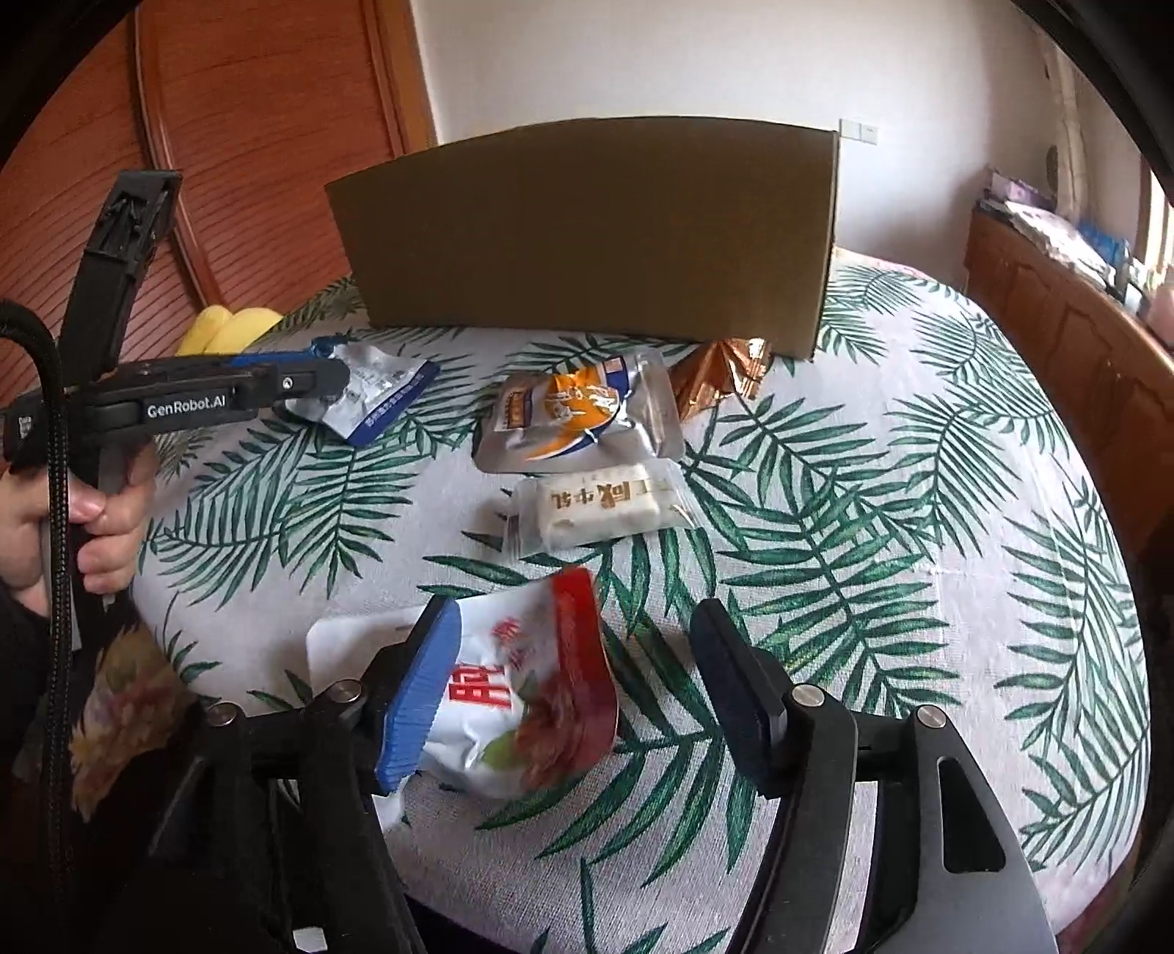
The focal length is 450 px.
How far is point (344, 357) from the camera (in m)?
0.239
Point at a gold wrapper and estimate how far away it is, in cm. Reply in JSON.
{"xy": [731, 365], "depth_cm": 17.2}
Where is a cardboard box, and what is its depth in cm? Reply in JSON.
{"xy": [674, 227], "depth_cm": 18.3}
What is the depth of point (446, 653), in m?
0.100
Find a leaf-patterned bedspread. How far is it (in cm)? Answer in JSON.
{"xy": [907, 528], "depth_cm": 13.3}
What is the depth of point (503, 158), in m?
0.178
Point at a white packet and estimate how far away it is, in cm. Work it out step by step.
Position in the image: (560, 511)
Edges: (591, 471), (602, 540)
Size in the image = √((602 - 591)² + (540 - 471)²) = 70 px
Actual size ≈ 2.3 cm
Distance from the camera = focal length · actual size / size in the image = 450 · 2.3 / 70 = 14.8 cm
